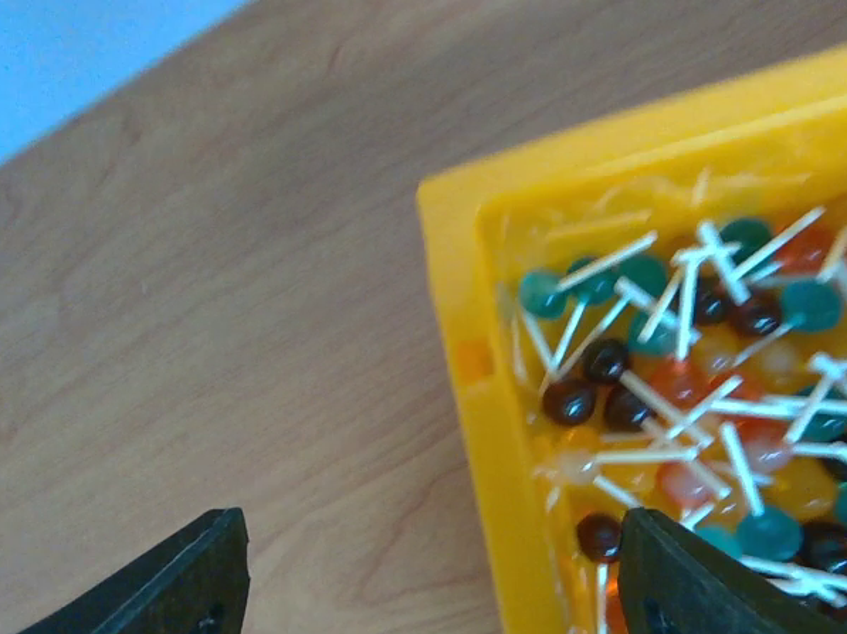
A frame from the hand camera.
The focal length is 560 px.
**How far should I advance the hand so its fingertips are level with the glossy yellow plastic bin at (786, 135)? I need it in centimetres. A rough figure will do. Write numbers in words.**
Three centimetres.

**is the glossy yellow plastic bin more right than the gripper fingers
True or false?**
True.

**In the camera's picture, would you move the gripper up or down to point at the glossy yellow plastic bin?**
Up.

